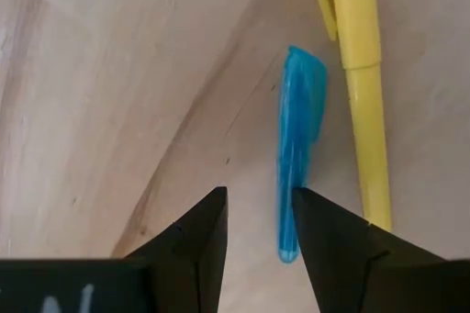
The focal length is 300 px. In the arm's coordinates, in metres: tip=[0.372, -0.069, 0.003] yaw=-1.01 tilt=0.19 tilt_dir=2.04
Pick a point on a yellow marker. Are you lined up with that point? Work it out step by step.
Yellow marker: pixel (364, 103)
Where the gripper would land: (268, 180)
Error right in the image ≈ 0.032 m
Error up in the image ≈ 0.036 m
Image right, in the arm's axes = (cos(yaw), sin(yaw)) = (cos(-1.01), sin(-1.01)) = (0.532, -0.847)
Image up, in the arm's axes = (-sin(yaw), cos(yaw)) = (0.847, 0.532)
Move = error right * image right + error up * image up = 0.032 * (0.532, -0.847) + 0.036 * (0.847, 0.532) = (0.048, -0.008) m
Target = tip + move = (0.372, -0.069) + (0.048, -0.008) = (0.420, -0.077) m
Distance to move = sqrt(0.048^2 + (-0.008)^2) = 0.049 m
Lined up (within 0.02 m)? 0.049 >= 0.02, so no
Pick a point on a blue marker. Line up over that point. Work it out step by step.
Blue marker: pixel (297, 148)
Where the gripper would land: (268, 180)
Error right in the image ≈ 0.011 m
Error up in the image ≈ 0.018 m
Image right, in the arm's axes = (cos(yaw), sin(yaw)) = (cos(-1.01), sin(-1.01)) = (0.532, -0.847)
Image up, in the arm's axes = (-sin(yaw), cos(yaw)) = (0.847, 0.532)
Move = error right * image right + error up * image up = 0.011 * (0.532, -0.847) + 0.018 * (0.847, 0.532) = (0.021, 0.000) m
Target = tip + move = (0.372, -0.069) + (0.021, 0.000) = (0.393, -0.069) m
Distance to move = sqrt(0.021^2 + 0.000^2) = 0.021 m
Lined up already (within 0.02 m)? 0.021 >= 0.02, so no
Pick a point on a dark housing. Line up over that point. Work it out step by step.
Dark housing: pixel (33, 290)
Where the gripper would land: (268, 180)
Error right in the image ≈ -0.020 m
Error up in the image ≈ 0.026 m (measured in the arm's xy plane; from this camera angle, the point appears below the landing spot)
Image right, in the arm's axes = (cos(yaw), sin(yaw)) = (cos(-1.01), sin(-1.01)) = (0.532, -0.847)
Image up, in the arm's axes = (-sin(yaw), cos(yaw)) = (0.847, 0.532)
Move = error right * image right + error up * image up = -0.020 * (0.532, -0.847) + 0.026 * (0.847, 0.532) = (0.011, 0.031) m
Target = tip + move = (0.372, -0.069) + (0.011, 0.031) = (0.383, -0.038) m
Distance to move = sqrt(0.011^2 + 0.031^2) = 0.033 m
Lined up already (within 0.02 m)? 0.033 >= 0.02, so no
